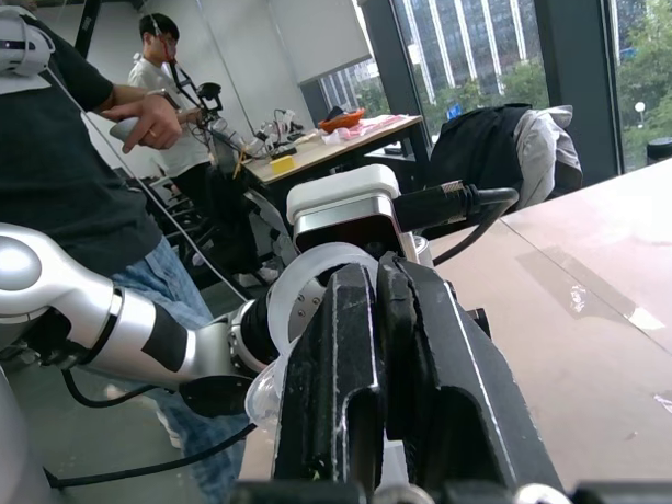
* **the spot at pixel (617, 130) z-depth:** 1063 mm
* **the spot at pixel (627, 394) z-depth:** 326 mm
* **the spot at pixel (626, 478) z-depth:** 273 mm
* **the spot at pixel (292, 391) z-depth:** 65 mm
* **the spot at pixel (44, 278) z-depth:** 276 mm
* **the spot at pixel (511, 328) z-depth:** 445 mm
